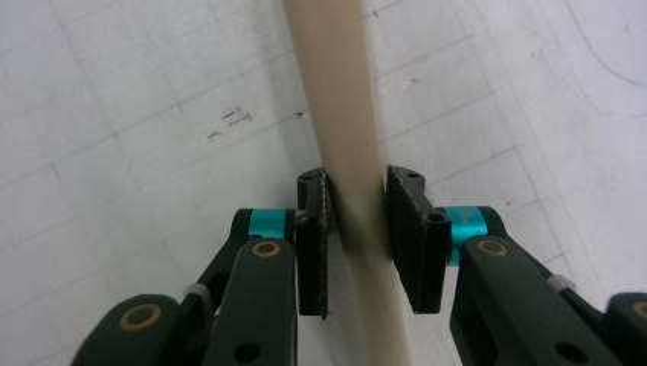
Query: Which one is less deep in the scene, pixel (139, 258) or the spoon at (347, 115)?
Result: The spoon at (347, 115), it seems.
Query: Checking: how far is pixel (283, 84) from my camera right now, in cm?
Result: The camera is 10.9 cm from pixel (283, 84).
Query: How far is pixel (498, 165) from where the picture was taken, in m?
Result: The depth is 0.110 m.
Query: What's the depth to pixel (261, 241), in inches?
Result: Maybe 2.6 in.
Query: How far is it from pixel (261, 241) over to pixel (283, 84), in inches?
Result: About 2.5 in apart.
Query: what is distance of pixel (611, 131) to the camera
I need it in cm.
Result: Roughly 10.9 cm from the viewpoint.
